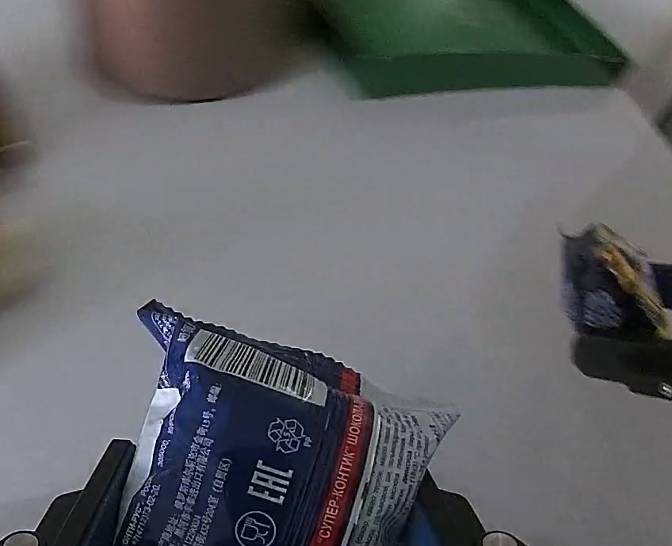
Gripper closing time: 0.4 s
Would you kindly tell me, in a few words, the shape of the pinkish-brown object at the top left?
Round, like a cylinder
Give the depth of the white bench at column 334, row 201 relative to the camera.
about 9.1 inches
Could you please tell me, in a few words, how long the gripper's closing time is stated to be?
0.4 s
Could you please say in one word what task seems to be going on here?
Sorting
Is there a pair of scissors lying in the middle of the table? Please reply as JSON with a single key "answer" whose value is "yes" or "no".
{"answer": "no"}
